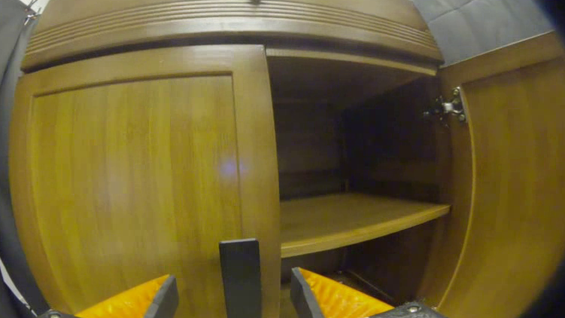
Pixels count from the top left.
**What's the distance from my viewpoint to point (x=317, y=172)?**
approximately 25.6in

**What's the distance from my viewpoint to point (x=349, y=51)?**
approximately 10.6in

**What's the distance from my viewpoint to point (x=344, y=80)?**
approximately 14.2in

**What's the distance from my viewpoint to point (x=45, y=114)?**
approximately 6.0in

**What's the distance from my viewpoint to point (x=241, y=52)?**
approximately 8.6in

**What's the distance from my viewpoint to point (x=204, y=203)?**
approximately 8.1in

